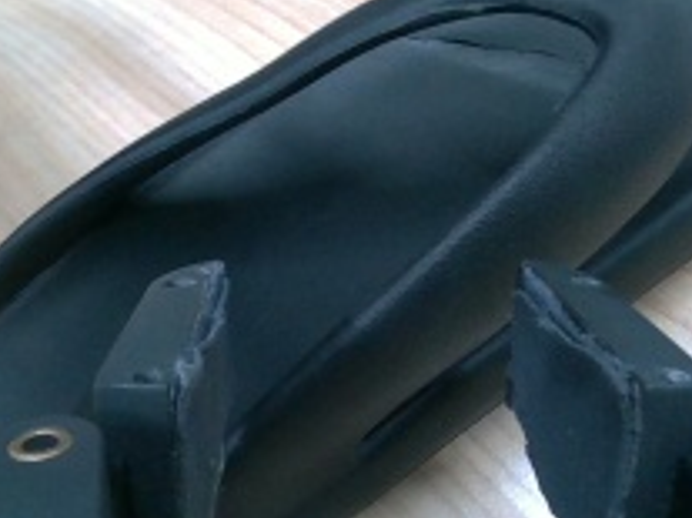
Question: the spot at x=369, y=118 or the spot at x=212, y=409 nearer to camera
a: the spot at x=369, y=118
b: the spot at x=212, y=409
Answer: b

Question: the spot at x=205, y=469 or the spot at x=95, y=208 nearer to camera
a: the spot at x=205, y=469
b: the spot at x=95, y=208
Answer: a

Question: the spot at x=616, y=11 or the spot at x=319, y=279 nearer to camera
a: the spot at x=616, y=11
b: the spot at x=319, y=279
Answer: a

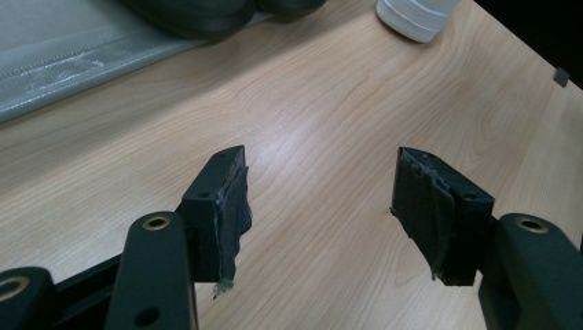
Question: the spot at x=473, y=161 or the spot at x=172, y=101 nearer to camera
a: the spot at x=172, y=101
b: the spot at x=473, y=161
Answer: a

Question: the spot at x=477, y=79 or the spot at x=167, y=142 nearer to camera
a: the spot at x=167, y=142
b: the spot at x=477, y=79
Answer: a

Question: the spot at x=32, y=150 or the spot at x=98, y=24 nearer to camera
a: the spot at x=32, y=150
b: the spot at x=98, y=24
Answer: a

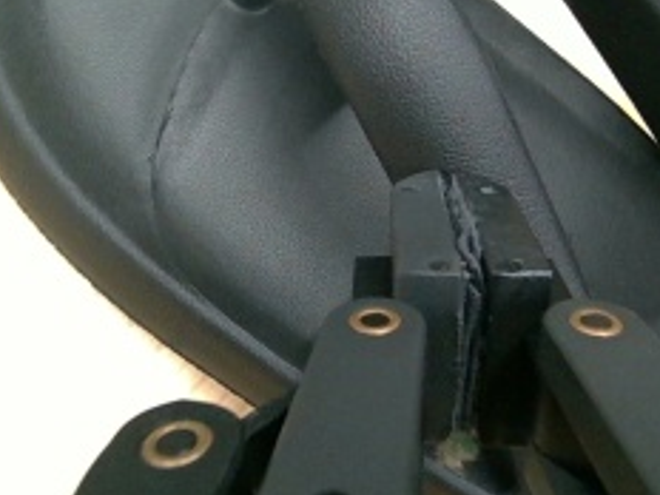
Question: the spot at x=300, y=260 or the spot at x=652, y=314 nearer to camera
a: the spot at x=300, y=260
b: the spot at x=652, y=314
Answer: a

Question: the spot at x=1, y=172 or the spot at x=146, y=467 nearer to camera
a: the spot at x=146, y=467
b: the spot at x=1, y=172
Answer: a

